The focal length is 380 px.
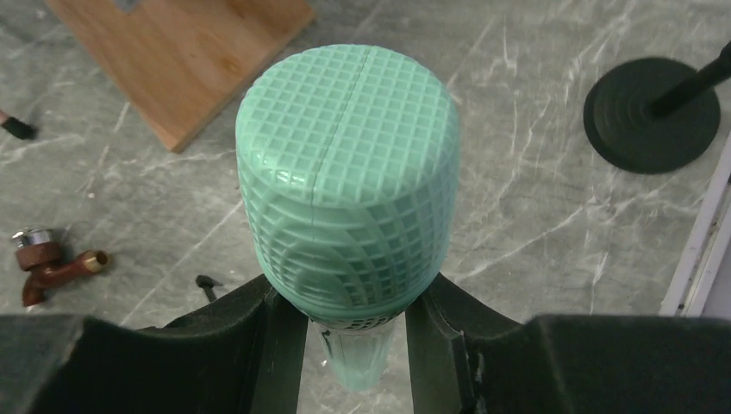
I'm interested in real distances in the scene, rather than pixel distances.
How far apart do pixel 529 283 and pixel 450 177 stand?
314 millimetres

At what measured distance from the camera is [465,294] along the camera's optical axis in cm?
9.1

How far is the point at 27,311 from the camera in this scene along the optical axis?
0.429 meters

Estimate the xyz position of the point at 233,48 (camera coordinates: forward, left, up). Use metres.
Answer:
(0.415, 0.155, 0.174)

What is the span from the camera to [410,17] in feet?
1.313

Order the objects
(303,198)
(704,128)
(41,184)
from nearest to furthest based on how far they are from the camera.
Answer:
(303,198) → (704,128) → (41,184)

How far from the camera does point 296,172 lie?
0.066 metres

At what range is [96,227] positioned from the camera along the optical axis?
428 millimetres

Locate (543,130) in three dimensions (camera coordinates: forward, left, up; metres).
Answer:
(0.364, -0.167, 0.073)

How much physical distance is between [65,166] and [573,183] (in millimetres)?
568

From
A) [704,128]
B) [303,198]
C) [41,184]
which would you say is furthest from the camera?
[41,184]

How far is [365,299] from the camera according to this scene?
0.084m

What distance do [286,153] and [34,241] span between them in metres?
0.490

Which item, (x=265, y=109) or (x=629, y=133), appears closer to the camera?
(x=265, y=109)

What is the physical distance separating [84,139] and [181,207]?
0.161 metres

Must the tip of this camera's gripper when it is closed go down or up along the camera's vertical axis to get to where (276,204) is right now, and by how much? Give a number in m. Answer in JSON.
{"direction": "up", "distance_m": 0.019}

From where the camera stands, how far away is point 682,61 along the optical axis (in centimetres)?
35.2

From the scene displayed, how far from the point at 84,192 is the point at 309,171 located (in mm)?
496

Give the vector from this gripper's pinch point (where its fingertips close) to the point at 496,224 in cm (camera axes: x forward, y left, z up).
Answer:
(21.1, -12.5, 0.0)

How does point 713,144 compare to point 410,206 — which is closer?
point 410,206

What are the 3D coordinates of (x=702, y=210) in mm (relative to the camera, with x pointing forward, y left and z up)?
(335, -299, -4)

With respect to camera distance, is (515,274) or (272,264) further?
(515,274)

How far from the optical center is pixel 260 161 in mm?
67

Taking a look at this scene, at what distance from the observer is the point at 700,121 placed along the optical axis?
0.329 metres

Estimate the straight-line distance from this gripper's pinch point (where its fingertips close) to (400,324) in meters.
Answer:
0.237

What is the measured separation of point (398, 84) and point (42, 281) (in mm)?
503

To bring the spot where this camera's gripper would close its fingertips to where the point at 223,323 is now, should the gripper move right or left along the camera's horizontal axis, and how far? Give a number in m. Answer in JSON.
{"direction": "left", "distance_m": 0.023}
